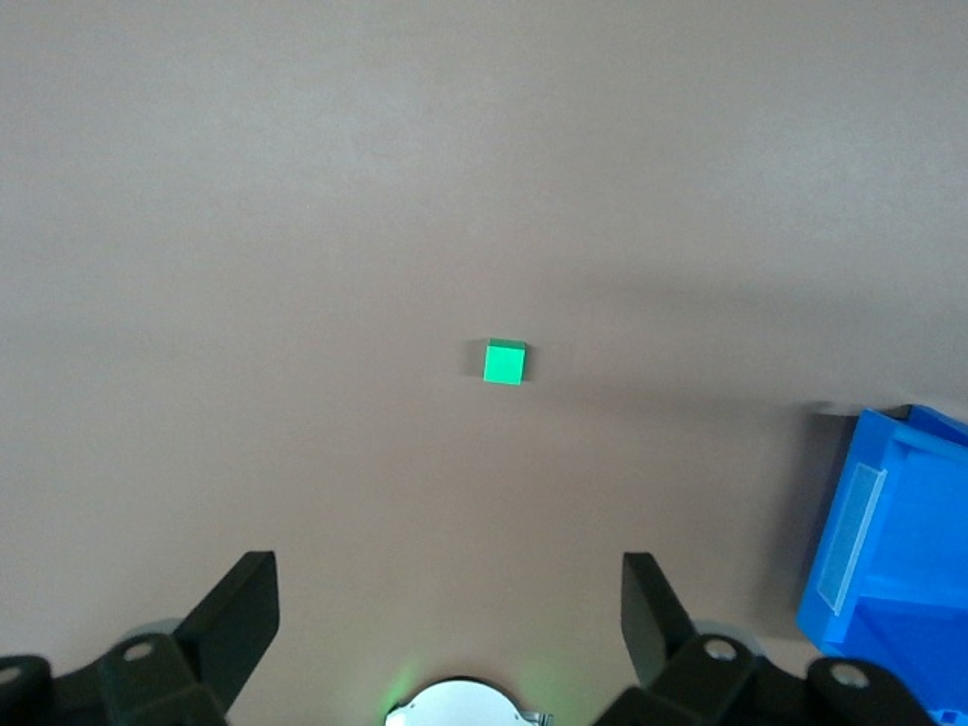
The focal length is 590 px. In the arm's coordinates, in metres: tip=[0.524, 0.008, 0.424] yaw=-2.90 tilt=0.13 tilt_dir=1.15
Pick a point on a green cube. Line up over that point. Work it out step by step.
Green cube: at (505, 354)
Going straight down, the gripper lands at: (511, 356)
Error right in the picture ≈ -0.005 m
Error up in the picture ≈ 0.001 m
Picture right, in the arm's axes = (cos(yaw), sin(yaw)) = (cos(-2.90), sin(-2.90)) = (-0.971, -0.239)
Picture up, in the arm's axes = (-sin(yaw), cos(yaw)) = (0.239, -0.971)
Move = error right × picture right + error up × picture up = -0.005 × (-0.971, -0.239) + 0.001 × (0.239, -0.971) = (0.005, 0.000) m
New position = tip + move = (0.524, 0.008) + (0.005, 0.000) = (0.529, 0.008) m
Length of the move = √(0.005² + 0.000²) = 0.005 m
Lined up to begin with (within 0.02 m)? 0.005 < 0.02, so yes
